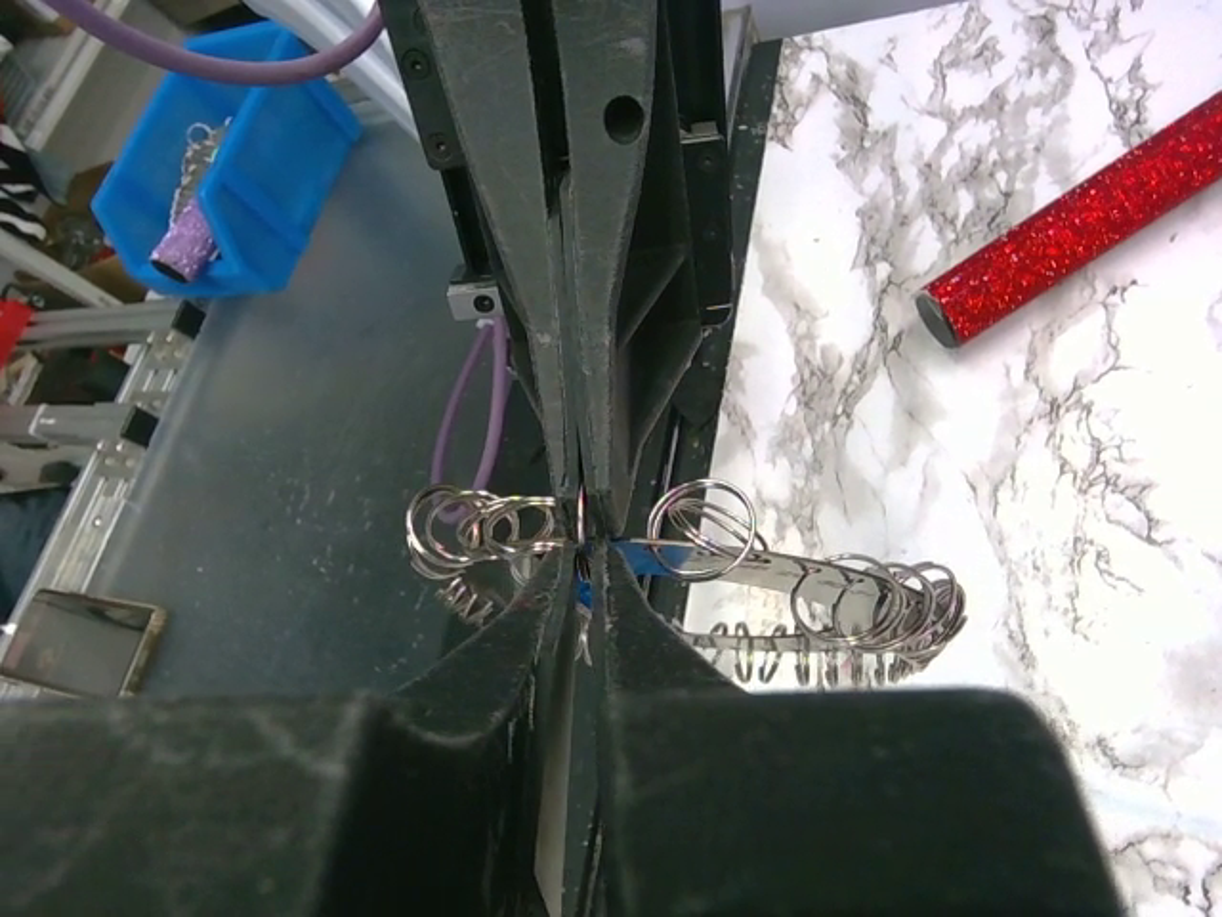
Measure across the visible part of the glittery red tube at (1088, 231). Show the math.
Physical size ≈ 3.6 cm
Edge pixels: (1064, 195), (1102, 252)
Size in the image = √((1102 - 1064)² + (252 - 195)²) = 69 px
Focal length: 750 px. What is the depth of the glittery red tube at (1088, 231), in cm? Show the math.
Depth = focal length × physical size / size in the image = 750 × 3.6 / 69 = 39.1 cm
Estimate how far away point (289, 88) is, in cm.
67.5
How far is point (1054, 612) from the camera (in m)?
0.351
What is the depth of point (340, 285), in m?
0.667
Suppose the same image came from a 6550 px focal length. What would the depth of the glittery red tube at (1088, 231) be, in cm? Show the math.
Depth = focal length × physical size / size in the image = 6550 × 3.6 / 69 = 341.7 cm
